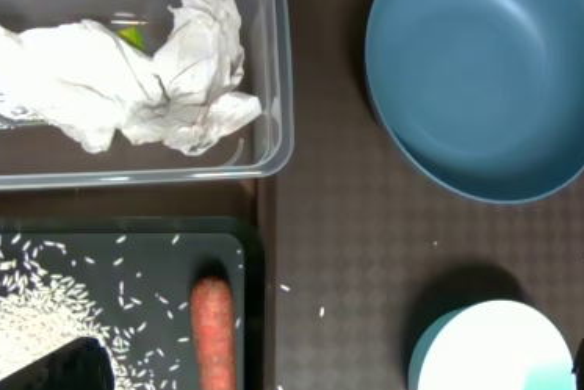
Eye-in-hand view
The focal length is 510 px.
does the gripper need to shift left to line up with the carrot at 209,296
Yes
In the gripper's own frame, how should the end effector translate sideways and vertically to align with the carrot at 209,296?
Left by 82 millimeters and down by 134 millimeters
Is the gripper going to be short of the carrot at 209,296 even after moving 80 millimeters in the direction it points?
Yes
